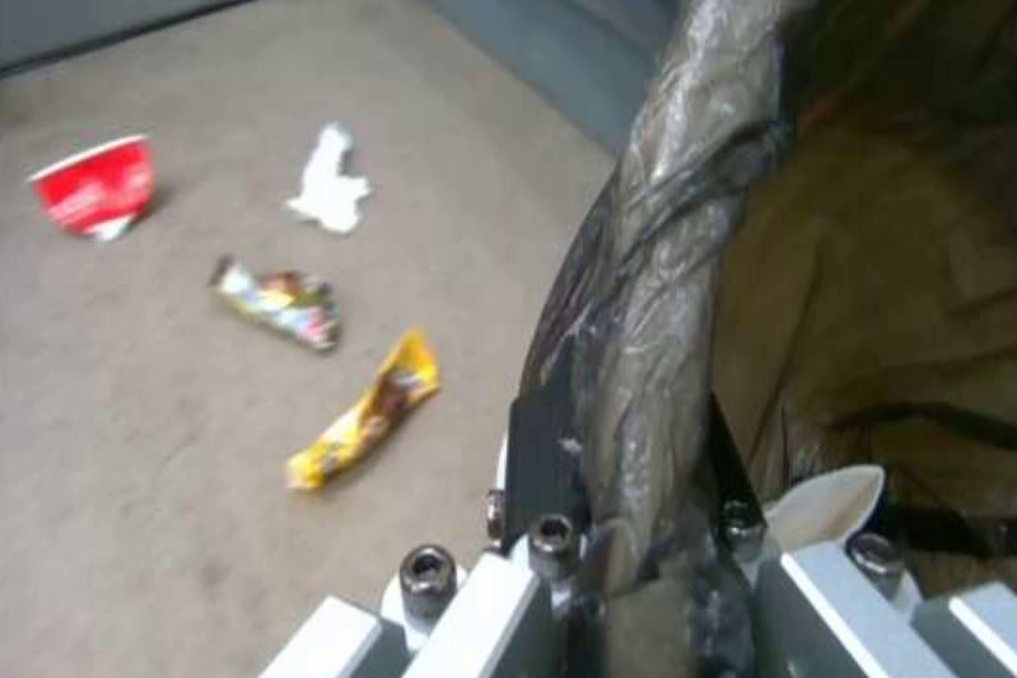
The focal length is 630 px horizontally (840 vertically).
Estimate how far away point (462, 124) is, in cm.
111.9
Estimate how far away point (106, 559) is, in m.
0.644
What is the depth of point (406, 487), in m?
0.677
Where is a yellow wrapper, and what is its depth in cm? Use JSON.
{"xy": [367, 414], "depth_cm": 70.1}
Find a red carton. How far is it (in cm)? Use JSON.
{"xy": [96, 186], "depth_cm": 96.2}
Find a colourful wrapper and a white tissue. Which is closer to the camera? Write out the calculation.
Colourful wrapper: at (280, 298), depth ≈ 82.9 cm
White tissue: at (327, 182), depth ≈ 98.6 cm
Comparison: 82.9 < 98.6
Closer to the camera: colourful wrapper
